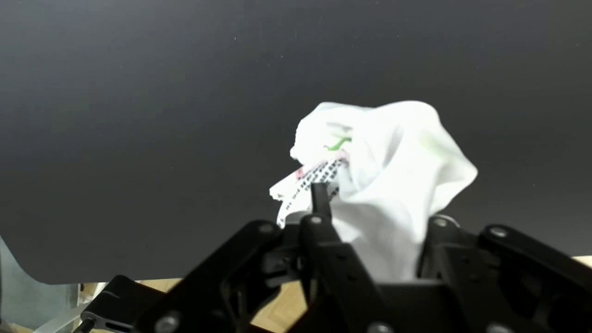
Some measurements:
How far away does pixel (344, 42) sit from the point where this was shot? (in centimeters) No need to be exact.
roughly 38 cm

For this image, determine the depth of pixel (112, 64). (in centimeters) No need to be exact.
roughly 44 cm

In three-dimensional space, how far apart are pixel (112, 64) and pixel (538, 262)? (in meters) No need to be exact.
roughly 0.48 m

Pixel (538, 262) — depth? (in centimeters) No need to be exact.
roughly 10 cm

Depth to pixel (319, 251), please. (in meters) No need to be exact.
roughly 0.10 m

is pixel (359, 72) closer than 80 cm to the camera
yes

